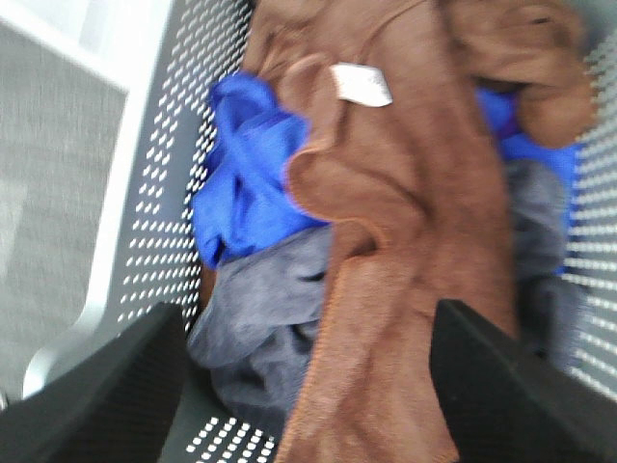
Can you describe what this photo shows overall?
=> A grey basket with small holes in its sides holds a jumble of crumpled brown, blue and grey fabric. The view is from above, with two dark, blurry gripper fingers at the bottom edge. A patch of grey surface is visible outside the basket on the left.
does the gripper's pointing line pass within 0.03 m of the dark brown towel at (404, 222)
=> no
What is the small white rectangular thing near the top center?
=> Most likely a fabric tag
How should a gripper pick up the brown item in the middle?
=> Pinch a raised fold and lift it slowly so it doesn't drag the other items along.
